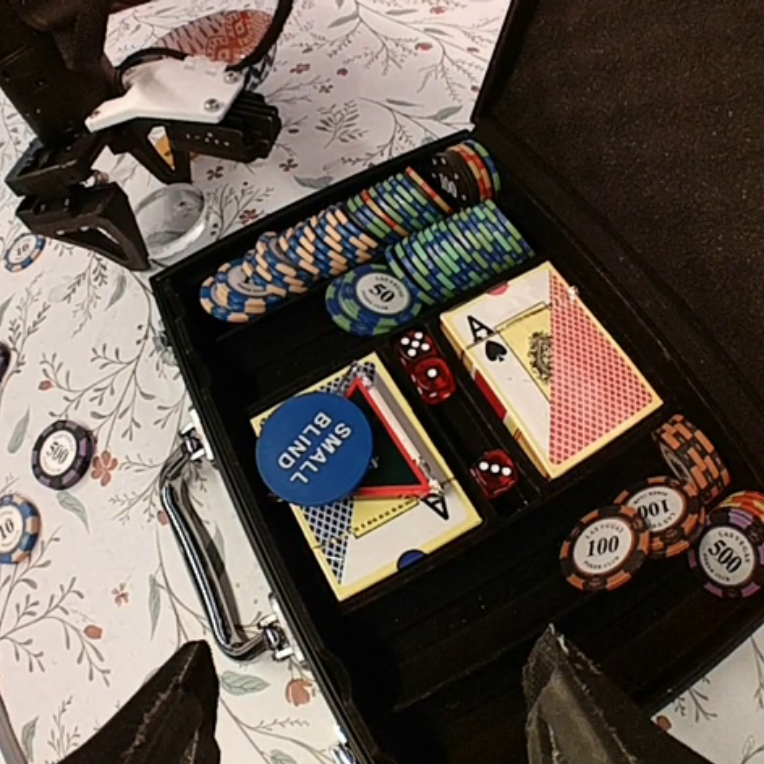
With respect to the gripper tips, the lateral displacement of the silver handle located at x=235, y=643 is 58 millimetres left.
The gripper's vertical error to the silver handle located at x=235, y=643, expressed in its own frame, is 109 millimetres down.
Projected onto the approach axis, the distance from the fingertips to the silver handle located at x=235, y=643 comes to 89 millimetres.
